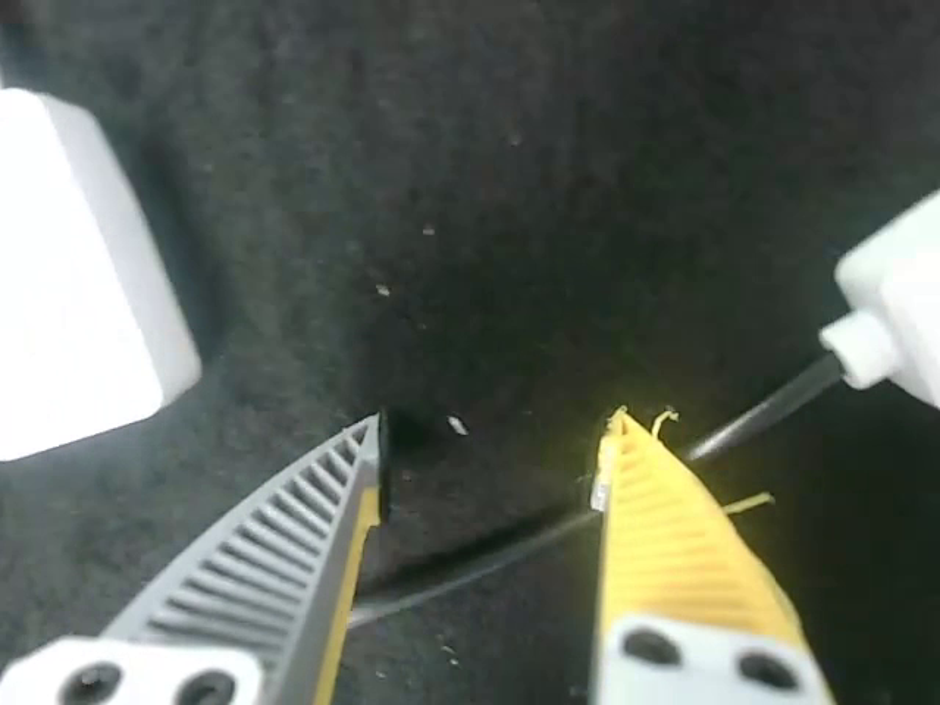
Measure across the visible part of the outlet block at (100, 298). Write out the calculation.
Actual size ≈ 5.1 cm
Endpoints: (100, 128), (100, 432)
Size in the image = 432 - 128 = 304 px
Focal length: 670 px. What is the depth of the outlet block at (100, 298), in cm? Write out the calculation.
Depth = focal length · actual size / size in the image = 670 · 5.1 / 304 = 11.2 cm
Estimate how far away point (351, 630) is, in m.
0.14
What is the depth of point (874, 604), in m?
0.14
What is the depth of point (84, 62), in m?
0.12
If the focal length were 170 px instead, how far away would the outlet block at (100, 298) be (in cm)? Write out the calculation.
Depth = focal length · actual size / size in the image = 170 · 5.1 / 304 = 2.9 cm
